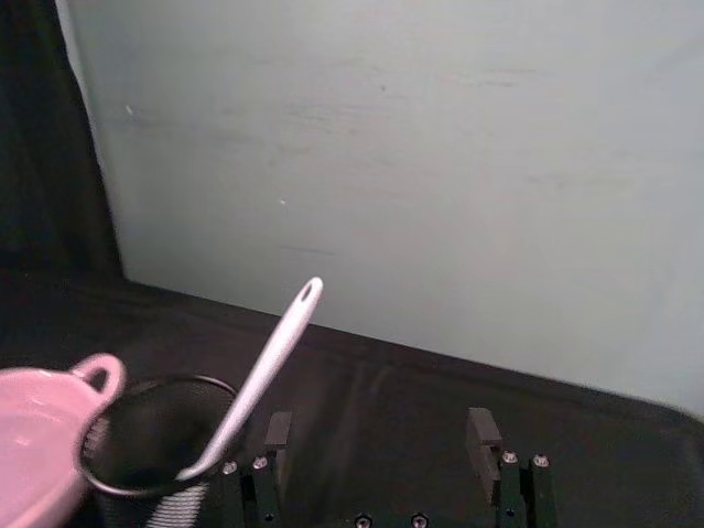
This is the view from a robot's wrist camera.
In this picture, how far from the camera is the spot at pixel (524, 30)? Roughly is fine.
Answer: Close to 580 mm.
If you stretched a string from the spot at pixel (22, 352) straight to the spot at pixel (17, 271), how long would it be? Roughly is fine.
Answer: Approximately 197 mm.
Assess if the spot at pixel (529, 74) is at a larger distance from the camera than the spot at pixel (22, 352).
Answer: yep
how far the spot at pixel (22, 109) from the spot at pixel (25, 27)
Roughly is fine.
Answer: About 136 mm, straight-line.
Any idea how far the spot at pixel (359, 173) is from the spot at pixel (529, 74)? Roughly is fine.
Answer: About 291 mm apart.
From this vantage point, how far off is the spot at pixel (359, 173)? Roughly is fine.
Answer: I'd say 732 mm.
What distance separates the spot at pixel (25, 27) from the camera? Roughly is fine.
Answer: Looks like 724 mm.
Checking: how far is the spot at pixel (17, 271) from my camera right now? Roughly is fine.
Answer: Roughly 584 mm from the viewpoint.
